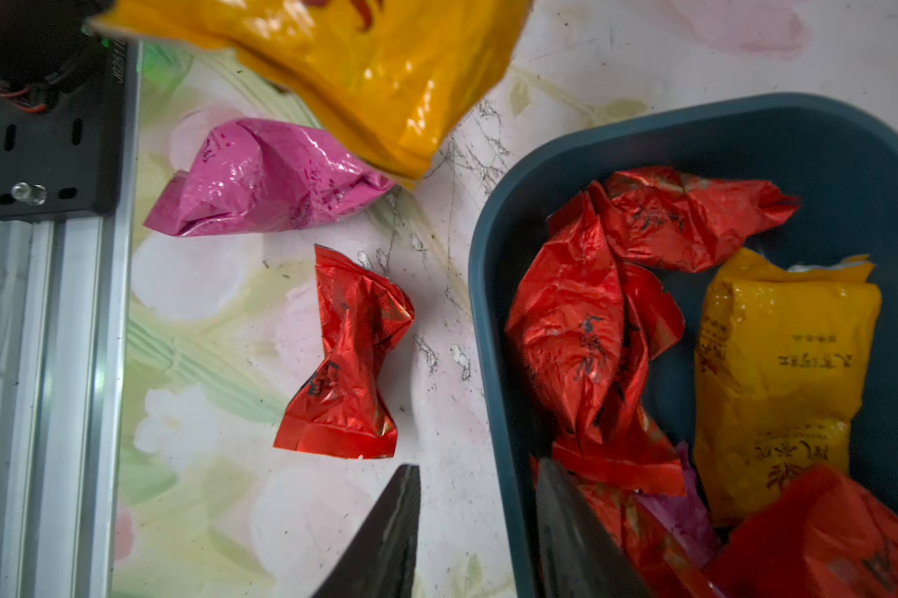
> Which direction should the gripper move sideways to line up with the outermost red packet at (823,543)?
right
> The red tea bag at (335,417) must be brought in line with the gripper. Does it move left or right in the image?
right
> If the outermost red packet is the reference, is the red tea bag at (335,417) closer to the camera or farther away?
farther
> Which way, up or down in the image, would the red tea bag at (335,417) have to slide to end up at the outermost red packet?
down
